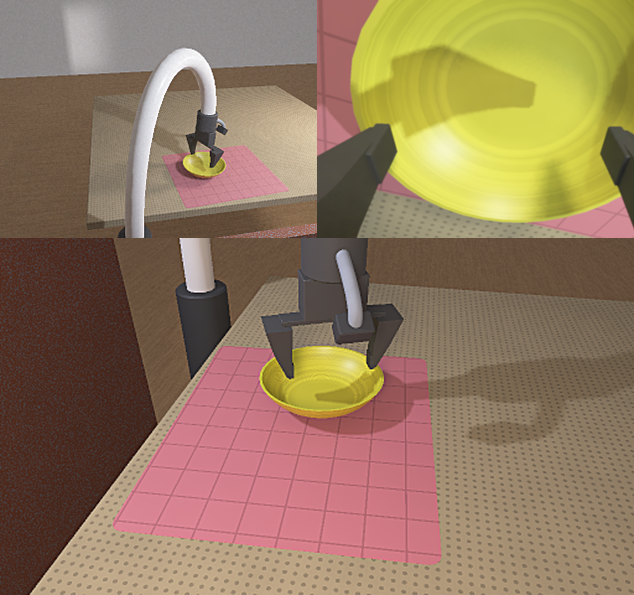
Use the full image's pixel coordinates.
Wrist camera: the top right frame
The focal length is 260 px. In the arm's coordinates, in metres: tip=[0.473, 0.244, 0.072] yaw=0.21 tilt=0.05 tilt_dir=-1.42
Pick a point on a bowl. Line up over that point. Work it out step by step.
Bowl: pixel (524, 96)
Where the gripper would land: (500, 96)
Gap right in the image ~ 0.013 m
Gap up in the image ~ 0.000 m
Image right, in the arm's axes = (cos(yaw), sin(yaw)) = (cos(0.21), sin(0.21)) = (0.978, 0.208)
Image up, in the arm's axes = (-sin(yaw), cos(yaw)) = (-0.208, 0.978)
Move = gap right * image right + gap up * image up = 0.013 * (0.978, 0.208) + 0.000 * (-0.208, 0.978) = (0.013, 0.003) m
Target = tip + move = (0.473, 0.244) + (0.013, 0.003) = (0.486, 0.247) m
Length of the move = sqrt(0.013**2 + 0.003**2) = 0.013 m
Lined up already (within 0.02 m)? 0.013 < 0.02, so yes
